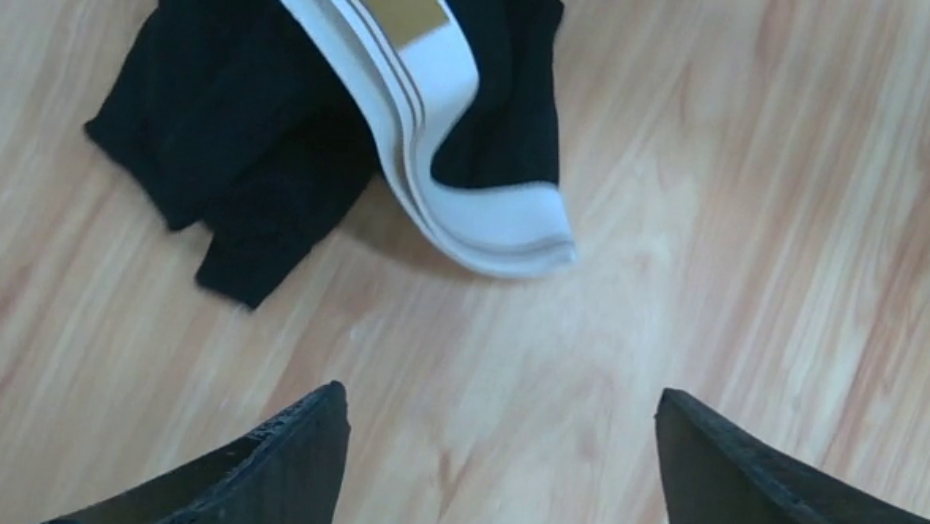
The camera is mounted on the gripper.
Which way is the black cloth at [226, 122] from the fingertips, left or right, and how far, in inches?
Just about 3.1 inches left.

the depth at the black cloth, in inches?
It's 7.6 inches away.

